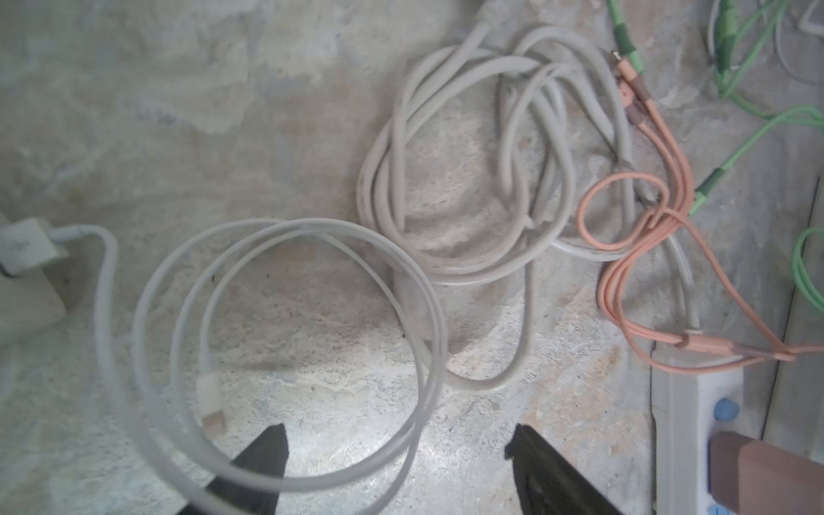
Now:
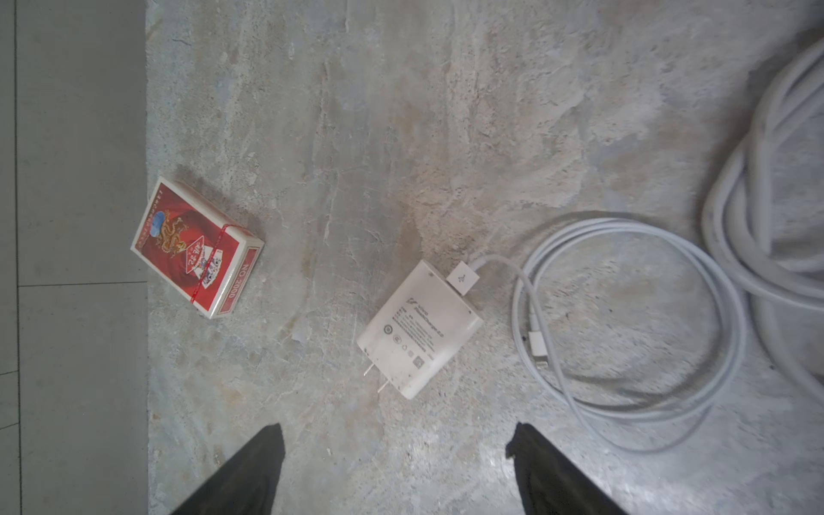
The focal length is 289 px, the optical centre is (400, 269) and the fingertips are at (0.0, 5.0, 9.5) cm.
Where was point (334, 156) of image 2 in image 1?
out of view
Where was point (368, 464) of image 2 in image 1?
out of view
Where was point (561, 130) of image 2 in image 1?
[224, 35]
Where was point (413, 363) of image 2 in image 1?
out of view
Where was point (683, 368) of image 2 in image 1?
[336, 340]
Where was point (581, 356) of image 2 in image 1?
[228, 332]
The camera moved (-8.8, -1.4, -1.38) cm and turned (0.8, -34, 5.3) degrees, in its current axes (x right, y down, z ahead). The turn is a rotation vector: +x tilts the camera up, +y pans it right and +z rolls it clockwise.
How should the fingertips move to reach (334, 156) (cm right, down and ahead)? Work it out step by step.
Same point in image 1: out of view, so can't triangulate
Depth ≈ 19.0 cm
Right of the camera ≈ -4.4 cm
Down from the camera ≈ -7.0 cm
Offset = (right, down, depth) − fingertips = (-4.4, -7.0, 19.0) − (0.0, 5.0, 9.5) = (-4.4, -12.0, 9.5) cm
Would the fingertips close on that exact spot? no
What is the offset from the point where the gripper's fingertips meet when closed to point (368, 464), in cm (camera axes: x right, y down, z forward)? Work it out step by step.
Same point in image 1: out of view, so can't triangulate
Depth ≈ 18.9 cm
Right of the camera ≈ -2.0 cm
Down from the camera ≈ 11.9 cm
Offset = (right, down, depth) − fingertips = (-2.0, 11.9, 18.9) − (0.0, 5.0, 9.5) = (-2.0, 6.9, 9.4) cm
Would the fingertips close on that exact spot? no
